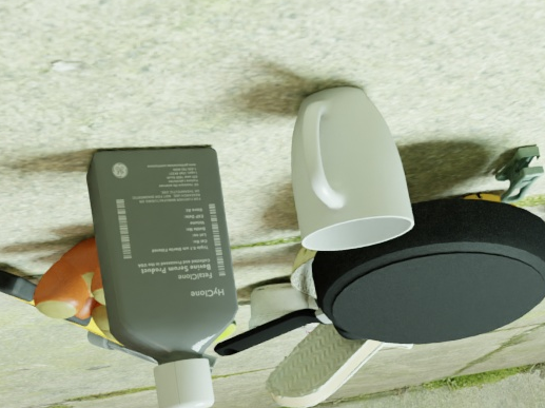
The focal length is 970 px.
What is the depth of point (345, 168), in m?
0.557
